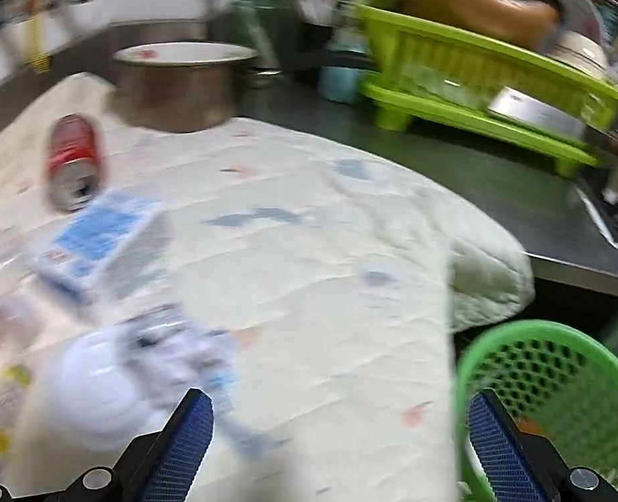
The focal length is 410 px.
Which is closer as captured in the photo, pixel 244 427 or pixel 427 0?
pixel 244 427

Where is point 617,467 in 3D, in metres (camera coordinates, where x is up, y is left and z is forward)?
(-0.248, -0.359, 0.329)

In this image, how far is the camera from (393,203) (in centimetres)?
41.4

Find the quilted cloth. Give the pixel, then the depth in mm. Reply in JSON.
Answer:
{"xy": [337, 271], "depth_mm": 337}

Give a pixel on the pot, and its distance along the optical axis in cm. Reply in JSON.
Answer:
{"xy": [181, 88], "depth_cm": 45.3}

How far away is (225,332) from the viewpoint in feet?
0.92

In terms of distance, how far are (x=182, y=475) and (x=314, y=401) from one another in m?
0.17

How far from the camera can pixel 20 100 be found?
399mm

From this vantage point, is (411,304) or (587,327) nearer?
(411,304)

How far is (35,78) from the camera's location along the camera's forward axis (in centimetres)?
41.8

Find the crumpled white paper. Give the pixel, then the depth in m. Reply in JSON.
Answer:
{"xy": [176, 353], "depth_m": 0.211}

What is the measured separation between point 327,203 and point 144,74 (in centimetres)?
27.6

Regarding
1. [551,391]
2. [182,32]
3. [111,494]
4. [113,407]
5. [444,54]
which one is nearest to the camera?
[111,494]

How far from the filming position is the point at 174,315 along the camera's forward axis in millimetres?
222

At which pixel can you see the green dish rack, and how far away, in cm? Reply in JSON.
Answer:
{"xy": [484, 84], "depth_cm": 49.8}

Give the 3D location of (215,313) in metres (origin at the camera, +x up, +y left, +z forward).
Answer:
(-0.045, 0.069, 0.293)

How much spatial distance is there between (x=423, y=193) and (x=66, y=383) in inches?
15.02

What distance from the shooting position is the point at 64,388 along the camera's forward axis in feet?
0.76

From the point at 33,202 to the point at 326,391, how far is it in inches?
14.35

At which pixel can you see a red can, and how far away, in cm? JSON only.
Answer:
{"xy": [74, 161], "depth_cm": 33.8}

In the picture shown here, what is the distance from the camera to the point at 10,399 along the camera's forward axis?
0.709 feet

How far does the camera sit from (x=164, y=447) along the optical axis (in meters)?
0.08
